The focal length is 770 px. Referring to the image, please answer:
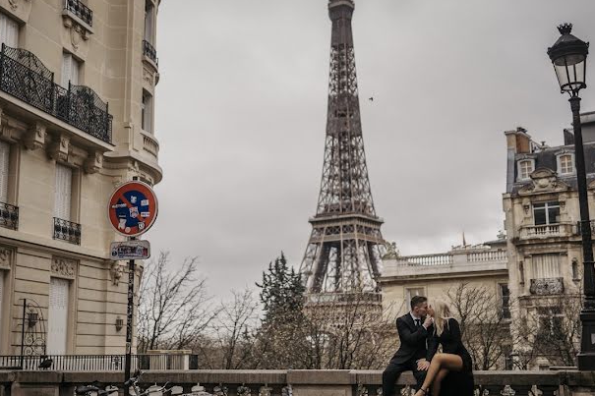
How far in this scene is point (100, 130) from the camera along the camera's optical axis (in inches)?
910

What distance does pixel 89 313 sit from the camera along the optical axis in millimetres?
22628

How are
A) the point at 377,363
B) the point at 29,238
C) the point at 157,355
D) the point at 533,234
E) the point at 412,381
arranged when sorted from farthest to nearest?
1. the point at 533,234
2. the point at 377,363
3. the point at 157,355
4. the point at 29,238
5. the point at 412,381

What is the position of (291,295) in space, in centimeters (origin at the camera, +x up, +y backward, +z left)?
(-801, -6343, 51)

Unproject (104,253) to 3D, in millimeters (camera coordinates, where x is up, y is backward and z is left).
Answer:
(-1687, -23340, 5905)

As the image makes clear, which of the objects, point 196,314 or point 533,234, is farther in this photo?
point 533,234

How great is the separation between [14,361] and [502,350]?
21133 mm

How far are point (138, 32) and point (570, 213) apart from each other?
32405 millimetres

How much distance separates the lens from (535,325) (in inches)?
1564

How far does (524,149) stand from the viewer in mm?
53795

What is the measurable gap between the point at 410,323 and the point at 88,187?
15776 millimetres

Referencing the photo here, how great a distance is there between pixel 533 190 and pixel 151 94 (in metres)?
30.0

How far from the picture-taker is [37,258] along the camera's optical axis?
20196mm

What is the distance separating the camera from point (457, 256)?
2086 inches

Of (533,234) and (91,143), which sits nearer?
(91,143)

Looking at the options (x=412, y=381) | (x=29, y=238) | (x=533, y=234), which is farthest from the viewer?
(x=533, y=234)

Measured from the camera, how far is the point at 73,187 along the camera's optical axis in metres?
22.7

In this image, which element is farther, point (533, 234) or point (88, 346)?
point (533, 234)

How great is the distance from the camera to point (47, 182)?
20953 mm

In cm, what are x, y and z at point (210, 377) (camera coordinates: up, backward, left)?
(-229, -978, 110)

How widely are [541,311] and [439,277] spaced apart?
9397 mm

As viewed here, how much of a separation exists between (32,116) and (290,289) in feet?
173

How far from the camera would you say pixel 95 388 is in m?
9.38
